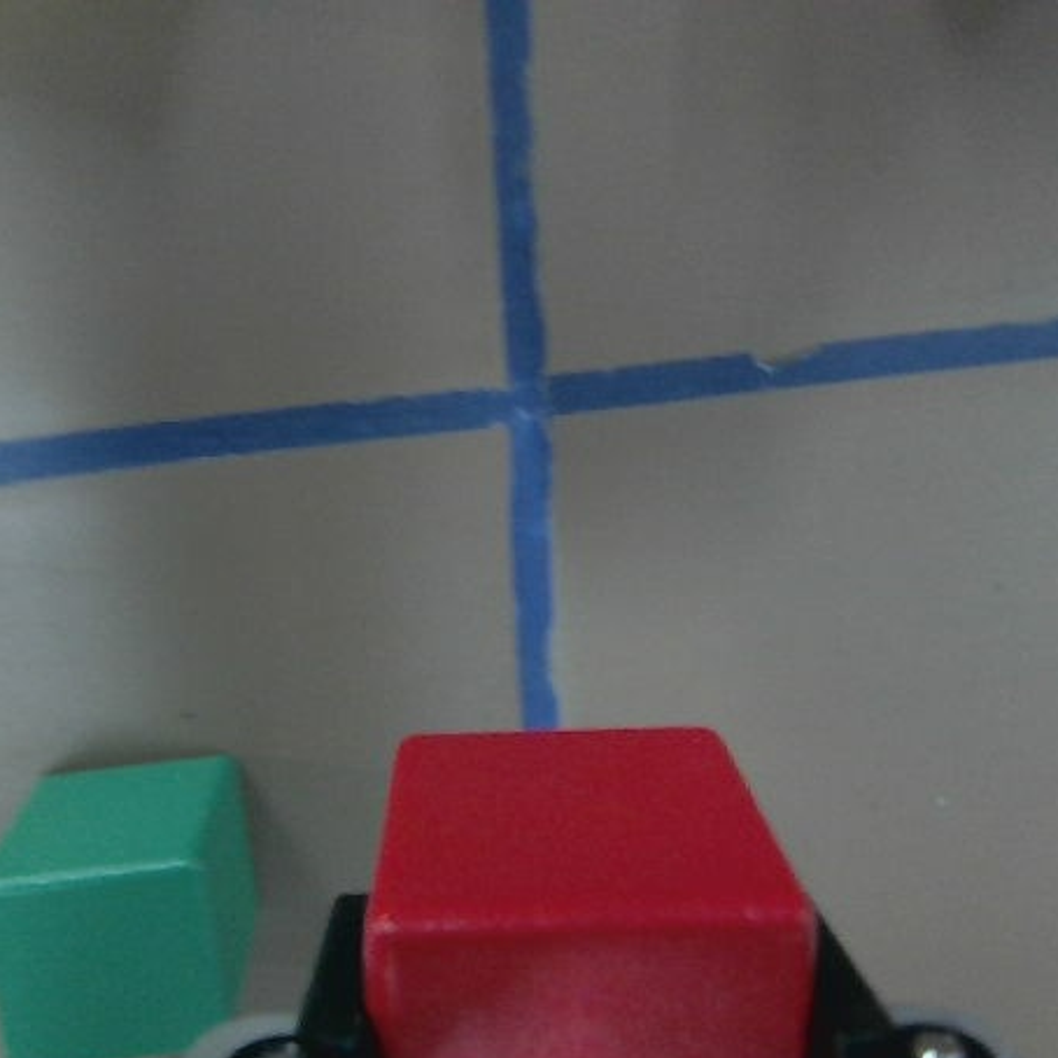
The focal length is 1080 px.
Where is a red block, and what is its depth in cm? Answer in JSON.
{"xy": [588, 933], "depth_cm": 11.7}
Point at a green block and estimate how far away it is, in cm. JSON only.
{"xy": [113, 903], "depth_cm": 22.8}
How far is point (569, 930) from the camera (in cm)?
11.7
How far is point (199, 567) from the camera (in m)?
0.26
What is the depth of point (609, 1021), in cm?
12.0
